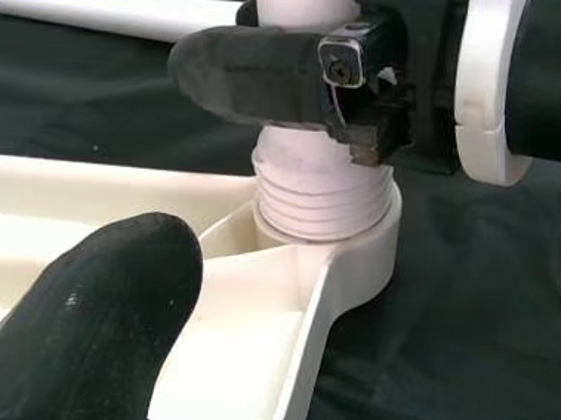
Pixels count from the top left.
Input: Camera distance of the spot at pixel (437, 414) in inches? Return JSON.
Output: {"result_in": 7.3}
Input: nearer the camera? the spot at pixel (361, 65) or the corner socket located at (367, 269)
Return JSON.
Output: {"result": "spot at pixel (361, 65)"}
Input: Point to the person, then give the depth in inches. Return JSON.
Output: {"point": null, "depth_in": null}
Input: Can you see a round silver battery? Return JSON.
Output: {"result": false}
